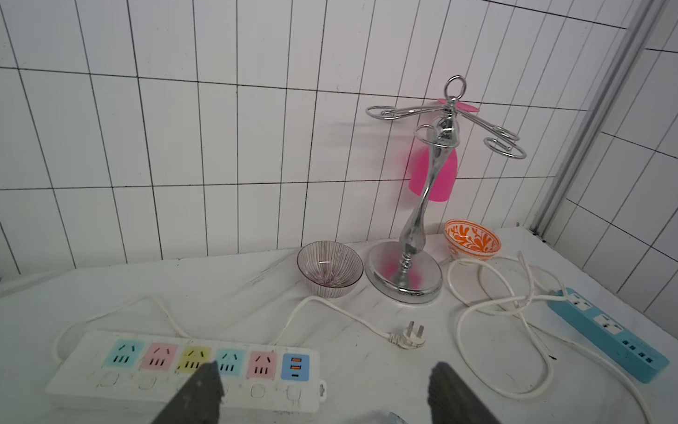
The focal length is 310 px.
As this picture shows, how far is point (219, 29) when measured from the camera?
1.362 feet

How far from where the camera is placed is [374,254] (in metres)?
0.619

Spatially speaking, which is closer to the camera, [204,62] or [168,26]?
[168,26]

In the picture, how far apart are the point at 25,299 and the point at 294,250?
410 mm

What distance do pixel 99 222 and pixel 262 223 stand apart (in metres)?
0.265

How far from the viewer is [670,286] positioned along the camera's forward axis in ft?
2.123

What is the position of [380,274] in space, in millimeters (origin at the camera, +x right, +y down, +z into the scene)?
(73, 105, 576)

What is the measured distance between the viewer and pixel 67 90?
0.383 meters

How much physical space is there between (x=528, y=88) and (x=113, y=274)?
81.6 centimetres

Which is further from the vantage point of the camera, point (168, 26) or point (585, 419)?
point (585, 419)

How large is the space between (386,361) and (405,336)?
0.042 m

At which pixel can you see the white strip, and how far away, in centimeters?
(86, 378), 32.9 centimeters

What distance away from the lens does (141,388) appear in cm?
33.4

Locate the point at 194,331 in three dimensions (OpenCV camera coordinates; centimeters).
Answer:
(-20.5, 15.8, 43.6)

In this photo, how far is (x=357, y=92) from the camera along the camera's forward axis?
0.531 m

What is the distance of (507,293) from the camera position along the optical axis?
0.630m

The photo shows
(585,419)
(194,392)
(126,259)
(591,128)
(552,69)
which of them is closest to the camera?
(194,392)

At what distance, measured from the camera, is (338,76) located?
1.662ft
